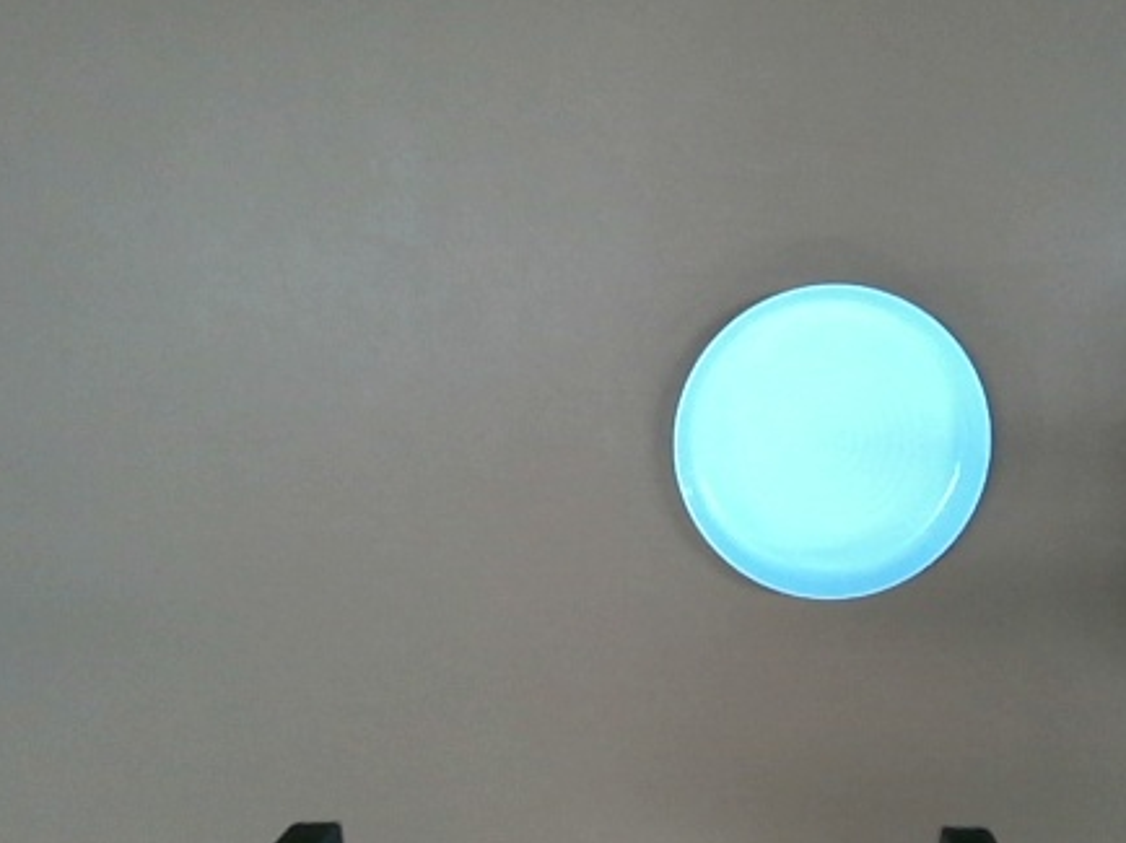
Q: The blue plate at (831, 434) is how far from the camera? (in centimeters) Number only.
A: 60.6
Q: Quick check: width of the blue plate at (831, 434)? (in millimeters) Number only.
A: 185
